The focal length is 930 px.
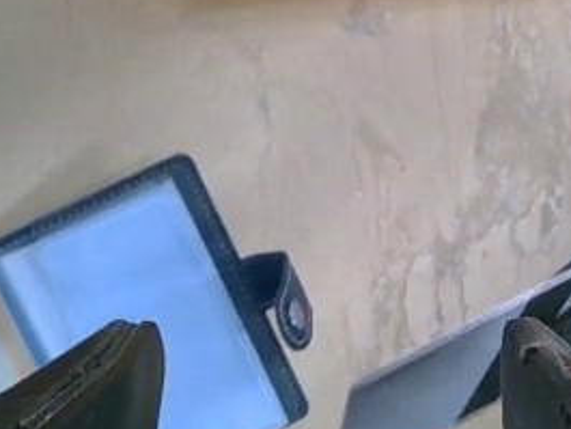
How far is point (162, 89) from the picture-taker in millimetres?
362

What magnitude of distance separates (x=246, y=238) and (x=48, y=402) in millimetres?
274

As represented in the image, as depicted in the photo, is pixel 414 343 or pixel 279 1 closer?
pixel 279 1

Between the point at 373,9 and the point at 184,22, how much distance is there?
0.12 meters

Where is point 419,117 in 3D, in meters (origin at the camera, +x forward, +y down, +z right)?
(0.460, -0.049, 0.068)

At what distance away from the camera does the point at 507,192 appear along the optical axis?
19.82 inches

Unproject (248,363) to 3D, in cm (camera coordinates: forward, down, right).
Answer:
(31.5, 5.0, -1.1)

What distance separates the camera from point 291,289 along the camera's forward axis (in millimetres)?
302

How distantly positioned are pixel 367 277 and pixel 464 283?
0.232 feet

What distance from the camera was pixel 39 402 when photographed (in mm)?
107

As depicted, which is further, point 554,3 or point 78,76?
point 554,3

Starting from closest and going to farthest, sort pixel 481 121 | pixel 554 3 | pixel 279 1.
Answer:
1. pixel 279 1
2. pixel 481 121
3. pixel 554 3

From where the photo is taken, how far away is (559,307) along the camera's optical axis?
0.18 meters

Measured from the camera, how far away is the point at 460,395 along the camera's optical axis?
0.20 m

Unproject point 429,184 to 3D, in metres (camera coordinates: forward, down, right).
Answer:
(0.461, -0.015, 0.073)

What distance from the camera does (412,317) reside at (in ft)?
1.44

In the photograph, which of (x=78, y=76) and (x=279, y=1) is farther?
(x=279, y=1)

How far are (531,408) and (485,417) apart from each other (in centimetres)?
36.2

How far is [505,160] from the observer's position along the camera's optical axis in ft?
1.66

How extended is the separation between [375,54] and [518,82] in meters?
0.12

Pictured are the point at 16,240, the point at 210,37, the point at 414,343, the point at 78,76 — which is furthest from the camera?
the point at 414,343

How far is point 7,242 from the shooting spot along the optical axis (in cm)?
30.8

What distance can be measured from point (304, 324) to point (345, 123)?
0.472ft
